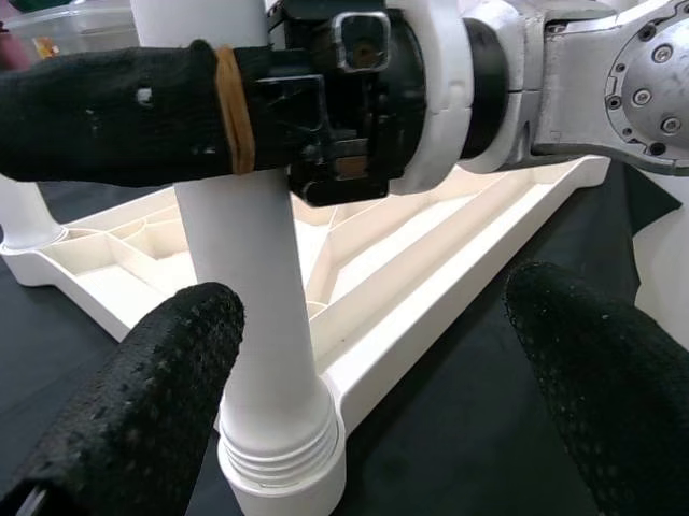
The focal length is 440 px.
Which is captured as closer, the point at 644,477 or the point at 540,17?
the point at 644,477

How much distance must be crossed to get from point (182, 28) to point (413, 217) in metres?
0.341

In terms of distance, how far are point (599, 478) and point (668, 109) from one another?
12.0cm

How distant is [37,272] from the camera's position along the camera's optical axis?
0.350 meters

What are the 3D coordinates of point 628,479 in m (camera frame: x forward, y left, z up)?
(0.064, -0.042, -0.033)

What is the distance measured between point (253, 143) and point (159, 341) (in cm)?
5.0

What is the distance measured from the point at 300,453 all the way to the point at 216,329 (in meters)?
0.107

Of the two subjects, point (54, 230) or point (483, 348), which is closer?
point (483, 348)

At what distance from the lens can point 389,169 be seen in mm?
124

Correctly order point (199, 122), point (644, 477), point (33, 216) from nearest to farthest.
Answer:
point (644, 477) → point (199, 122) → point (33, 216)

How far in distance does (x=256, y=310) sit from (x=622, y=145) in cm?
13.2

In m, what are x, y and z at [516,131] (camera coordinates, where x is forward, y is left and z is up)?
(0.148, -0.057, 0.043)

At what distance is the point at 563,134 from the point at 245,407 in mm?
153

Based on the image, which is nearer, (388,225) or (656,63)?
(656,63)

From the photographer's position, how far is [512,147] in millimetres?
152

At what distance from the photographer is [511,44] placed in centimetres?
14.0

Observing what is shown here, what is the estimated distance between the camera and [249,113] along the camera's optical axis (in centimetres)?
9.6

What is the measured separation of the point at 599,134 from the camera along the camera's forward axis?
5.75 inches

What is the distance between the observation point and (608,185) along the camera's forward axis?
49.3cm

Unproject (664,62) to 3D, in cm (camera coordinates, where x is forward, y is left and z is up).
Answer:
(13.2, -9.7, 6.0)

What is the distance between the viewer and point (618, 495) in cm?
6.6

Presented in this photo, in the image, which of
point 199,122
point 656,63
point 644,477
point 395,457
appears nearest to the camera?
point 644,477

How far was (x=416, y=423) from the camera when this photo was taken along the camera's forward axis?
222 mm
